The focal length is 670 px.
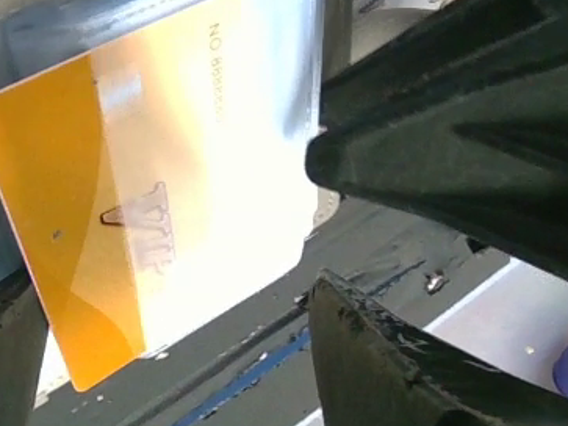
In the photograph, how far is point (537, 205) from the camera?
0.482 ft

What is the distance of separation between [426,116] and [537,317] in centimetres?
36.4

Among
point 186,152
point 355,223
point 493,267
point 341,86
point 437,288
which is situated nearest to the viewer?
point 186,152

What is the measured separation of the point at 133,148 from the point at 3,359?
0.05 meters

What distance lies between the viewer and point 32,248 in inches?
4.88

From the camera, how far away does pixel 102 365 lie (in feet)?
0.51

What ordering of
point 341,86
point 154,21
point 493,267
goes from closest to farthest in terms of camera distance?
point 154,21 < point 341,86 < point 493,267

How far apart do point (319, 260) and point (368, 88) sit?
0.274 feet

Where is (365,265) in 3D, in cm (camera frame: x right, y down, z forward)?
(2.9, 1.9, 25.5)

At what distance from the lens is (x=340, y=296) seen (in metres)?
0.13

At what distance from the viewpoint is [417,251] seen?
27.5 centimetres

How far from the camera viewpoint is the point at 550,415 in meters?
0.07

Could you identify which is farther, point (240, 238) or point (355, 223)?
point (355, 223)

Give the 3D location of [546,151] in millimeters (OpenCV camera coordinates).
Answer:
(48, -12, 134)

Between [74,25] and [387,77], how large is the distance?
0.249 feet

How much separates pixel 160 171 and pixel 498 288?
279 millimetres

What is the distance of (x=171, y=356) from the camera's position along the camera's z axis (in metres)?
0.20

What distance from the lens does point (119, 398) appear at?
19.7 centimetres

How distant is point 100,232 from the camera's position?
13.4 centimetres

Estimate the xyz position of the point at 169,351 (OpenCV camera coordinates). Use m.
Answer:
(-0.035, 0.042, 0.201)

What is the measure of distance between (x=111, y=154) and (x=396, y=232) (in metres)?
0.15

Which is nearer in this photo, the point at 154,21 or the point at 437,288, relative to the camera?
the point at 154,21
